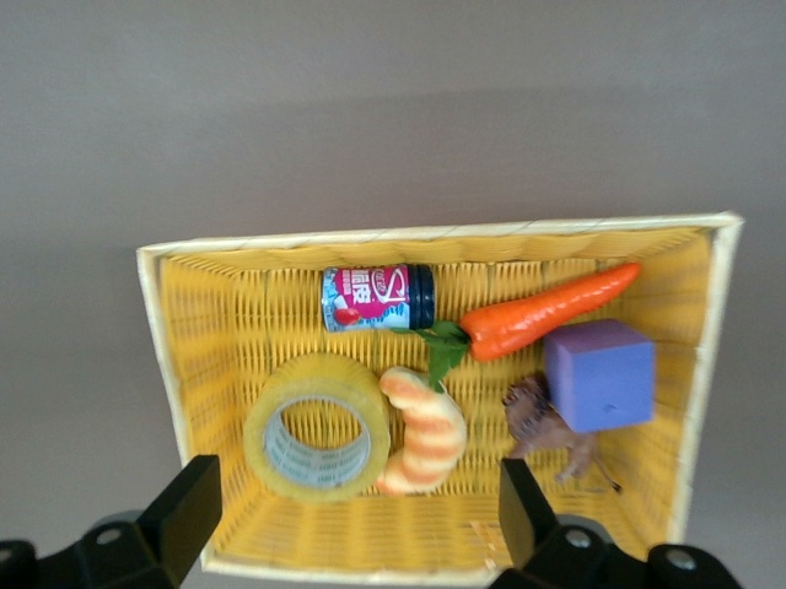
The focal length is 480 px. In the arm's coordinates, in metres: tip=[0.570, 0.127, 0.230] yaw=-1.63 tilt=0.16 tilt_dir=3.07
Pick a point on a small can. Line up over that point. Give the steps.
Small can: at (377, 300)
Spot straight below the gripper: (378, 313)
Gap right in the picture ≈ -0.001 m
Gap up in the picture ≈ 0.009 m
Picture right, in the arm's axes = (cos(yaw), sin(yaw)) = (cos(-1.63), sin(-1.63)) = (-0.059, -0.998)
Picture up, in the arm's axes = (-sin(yaw), cos(yaw)) = (0.998, -0.059)
Move = gap right × picture right + gap up × picture up = -0.001 × (-0.059, -0.998) + 0.009 × (0.998, -0.059) = (0.009, 0.000) m
Goal = tip + move = (0.570, 0.127) + (0.009, 0.000) = (0.579, 0.127) m
Distance to move = √(0.009² + 0.000²) = 0.009 m
Lined up already (within 0.02 m)? 0.009 < 0.02, so yes
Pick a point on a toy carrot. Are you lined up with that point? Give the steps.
Toy carrot: at (540, 318)
Spot straight below the gripper: (378, 313)
Gap right in the picture ≈ 0.120 m
Gap up in the picture ≈ -0.011 m
Picture right, in the arm's axes = (cos(yaw), sin(yaw)) = (cos(-1.63), sin(-1.63)) = (-0.059, -0.998)
Picture up, in the arm's axes = (-sin(yaw), cos(yaw)) = (0.998, -0.059)
Move = gap right × picture right + gap up × picture up = 0.120 × (-0.059, -0.998) + (-0.011) × (0.998, -0.059) = (-0.018, -0.119) m
Goal = tip + move = (0.570, 0.127) + (-0.018, -0.119) = (0.552, 0.008) m
Distance to move = √((-0.018)² + (-0.119)²) = 0.120 m
Lined up (within 0.02 m)? 0.120 ≥ 0.02, so no
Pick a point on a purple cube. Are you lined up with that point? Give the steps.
Purple cube: at (597, 374)
Spot straight below the gripper: (378, 313)
Gap right in the picture ≈ 0.155 m
Gap up in the picture ≈ -0.045 m
Picture right, in the arm's axes = (cos(yaw), sin(yaw)) = (cos(-1.63), sin(-1.63)) = (-0.059, -0.998)
Picture up, in the arm's axes = (-sin(yaw), cos(yaw)) = (0.998, -0.059)
Move = gap right × picture right + gap up × picture up = 0.155 × (-0.059, -0.998) + (-0.045) × (0.998, -0.059) = (-0.054, -0.152) m
Goal = tip + move = (0.570, 0.127) + (-0.054, -0.152) = (0.516, -0.025) m
Distance to move = √((-0.054)² + (-0.152)²) = 0.161 m
Lined up (within 0.02 m)? 0.161 ≥ 0.02, so no
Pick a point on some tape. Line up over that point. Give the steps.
Tape: at (317, 426)
Spot straight below the gripper: (378, 313)
Gap right in the picture ≈ -0.057 m
Gap up in the picture ≈ -0.122 m
Picture right, in the arm's axes = (cos(yaw), sin(yaw)) = (cos(-1.63), sin(-1.63)) = (-0.059, -0.998)
Picture up, in the arm's axes = (-sin(yaw), cos(yaw)) = (0.998, -0.059)
Move = gap right × picture right + gap up × picture up = -0.057 × (-0.059, -0.998) + (-0.122) × (0.998, -0.059) = (-0.118, 0.064) m
Goal = tip + move = (0.570, 0.127) + (-0.118, 0.064) = (0.452, 0.191) m
Distance to move = √((-0.118)² + 0.064²) = 0.134 m
Lined up already (within 0.02 m)? 0.134 ≥ 0.02, so no
